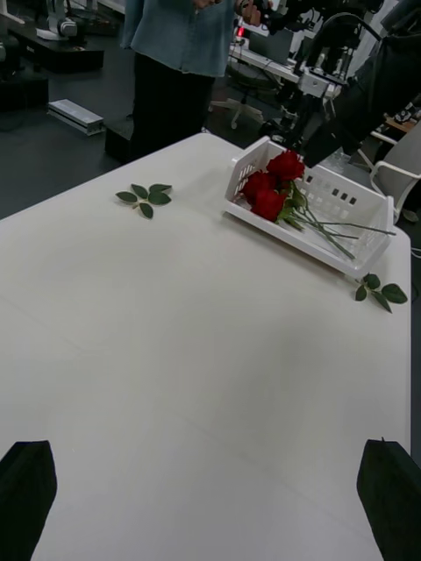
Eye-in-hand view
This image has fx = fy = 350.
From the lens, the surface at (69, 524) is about 12 inches away.
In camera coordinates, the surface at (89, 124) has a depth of 96 inches.
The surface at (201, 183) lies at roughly 34 inches from the camera.
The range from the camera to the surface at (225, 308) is 23 inches.
